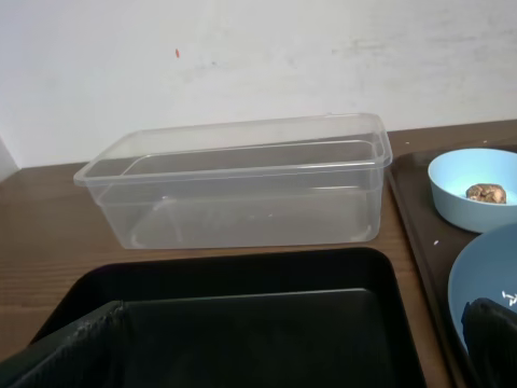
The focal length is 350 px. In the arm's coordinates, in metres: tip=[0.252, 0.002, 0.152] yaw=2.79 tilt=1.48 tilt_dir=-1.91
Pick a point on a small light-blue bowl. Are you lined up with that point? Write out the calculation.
Small light-blue bowl: at (465, 167)
Spot straight below the gripper: below the image
Offset right in the image ≈ 0.183 m
Offset up in the image ≈ 0.303 m
Image right, in the arm's axes = (cos(yaw), sin(yaw)) = (cos(2.79), sin(2.79)) = (-0.939, 0.344)
Image up, in the arm's axes = (-sin(yaw), cos(yaw)) = (-0.344, -0.939)
Move = offset right × image right + offset up × image up = 0.183 × (-0.939, 0.344) + 0.303 × (-0.344, -0.939) = (-0.276, -0.222) m
Target = tip + move = (0.252, 0.002) + (-0.276, -0.222) = (-0.024, -0.220) m
Distance to move = √((-0.276)² + (-0.222)²) = 0.354 m
Lined up (within 0.02 m)? 0.354 ≥ 0.02, so no
